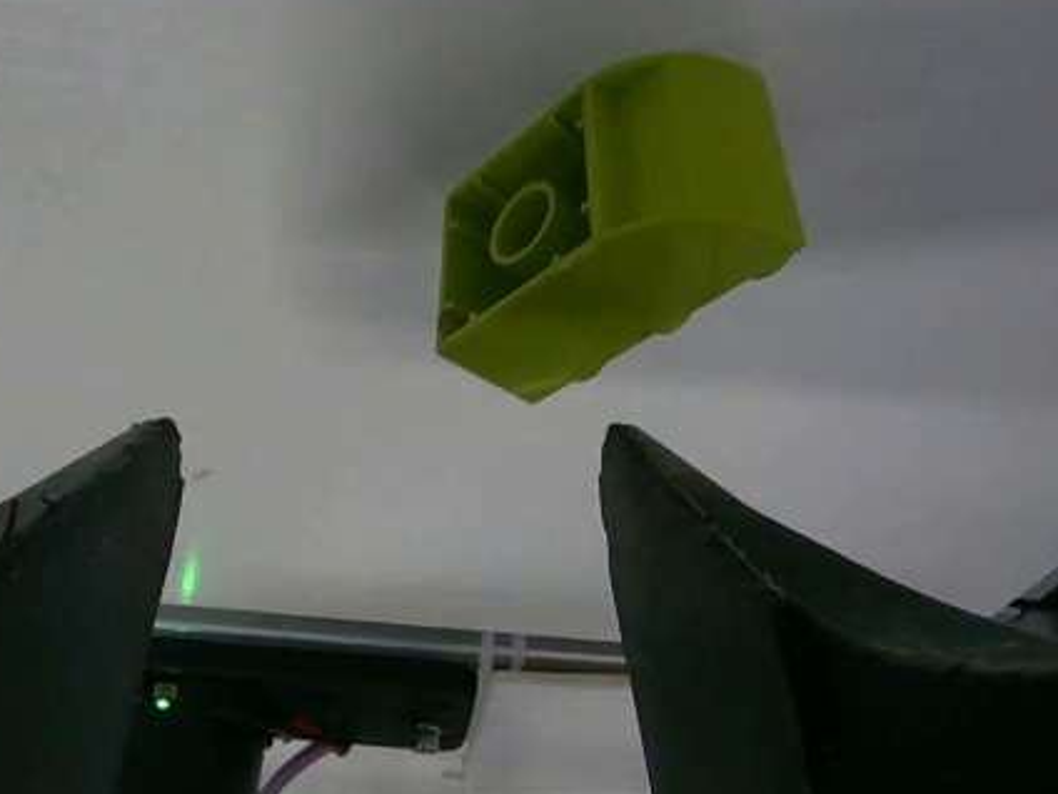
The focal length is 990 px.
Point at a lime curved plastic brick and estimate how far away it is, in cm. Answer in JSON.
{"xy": [642, 200], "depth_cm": 11.9}
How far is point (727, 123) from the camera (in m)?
0.126
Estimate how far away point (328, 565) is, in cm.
27.1
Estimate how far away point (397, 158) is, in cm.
15.1
